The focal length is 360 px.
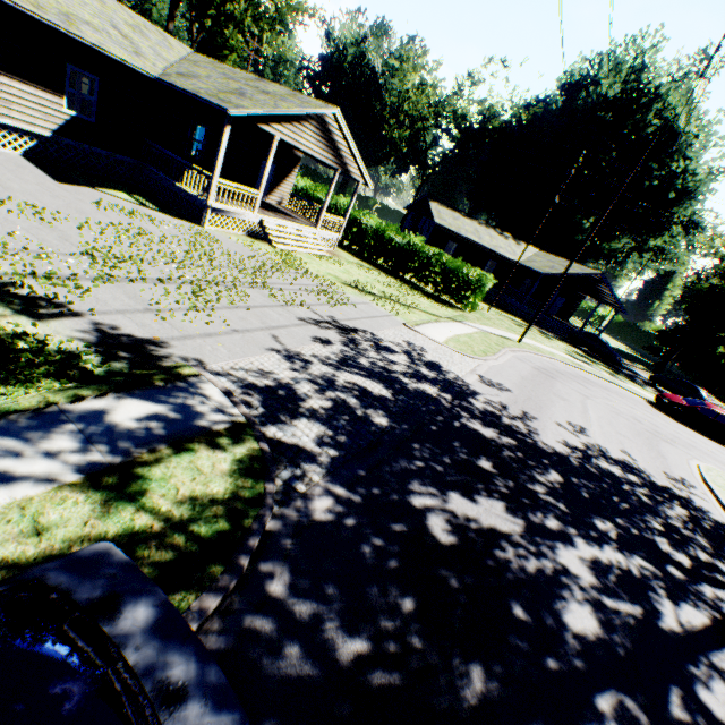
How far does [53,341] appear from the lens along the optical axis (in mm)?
5703

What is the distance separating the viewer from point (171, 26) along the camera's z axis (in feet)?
113

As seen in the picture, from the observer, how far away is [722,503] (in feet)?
39.9

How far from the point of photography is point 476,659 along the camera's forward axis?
4078 mm

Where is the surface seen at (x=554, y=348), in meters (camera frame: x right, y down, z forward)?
(14.09, -1.04, 26.61)

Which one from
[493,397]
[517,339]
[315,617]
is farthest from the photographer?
[517,339]

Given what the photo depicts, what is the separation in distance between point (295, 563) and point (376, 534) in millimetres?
1299

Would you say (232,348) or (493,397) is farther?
(493,397)

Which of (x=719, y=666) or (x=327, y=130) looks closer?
(x=719, y=666)

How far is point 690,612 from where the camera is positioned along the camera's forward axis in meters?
6.46

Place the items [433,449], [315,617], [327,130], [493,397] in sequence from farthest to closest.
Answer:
[327,130] > [493,397] > [433,449] > [315,617]

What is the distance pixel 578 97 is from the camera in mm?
47938

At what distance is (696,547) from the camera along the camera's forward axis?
28.7ft

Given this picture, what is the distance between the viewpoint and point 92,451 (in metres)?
4.24

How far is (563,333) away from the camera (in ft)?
118

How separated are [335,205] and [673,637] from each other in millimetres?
27952

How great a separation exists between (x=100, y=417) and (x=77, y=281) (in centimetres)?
439

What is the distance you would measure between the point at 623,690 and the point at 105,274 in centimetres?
1158

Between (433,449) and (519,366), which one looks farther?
(519,366)

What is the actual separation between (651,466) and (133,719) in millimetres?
15808

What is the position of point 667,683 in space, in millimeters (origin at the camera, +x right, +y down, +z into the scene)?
(4132, 4347, 4906)

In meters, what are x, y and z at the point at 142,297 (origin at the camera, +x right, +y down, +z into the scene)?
(-4.91, -1.45, 8.07)

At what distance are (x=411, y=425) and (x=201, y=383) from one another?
4.41 m
